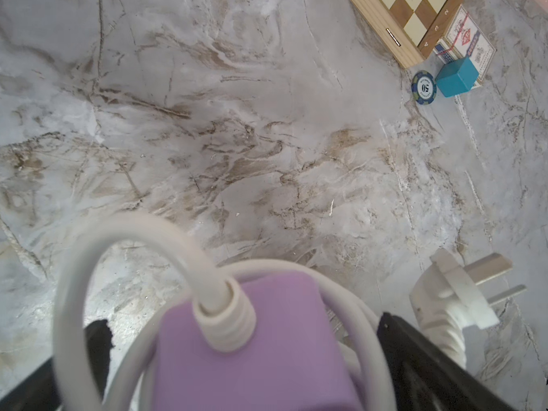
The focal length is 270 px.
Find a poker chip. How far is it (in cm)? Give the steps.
Position in the image: (425, 87)
Edge pixels: (424, 71), (424, 104)
Span in the image = 104 − 71 = 33 px
Real span ≈ 3.9 cm
Distance = focal length × real span / span in the image = 270 × 3.9 / 33 = 31.9 cm
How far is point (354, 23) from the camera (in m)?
0.31
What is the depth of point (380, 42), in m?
0.32
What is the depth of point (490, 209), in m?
0.39
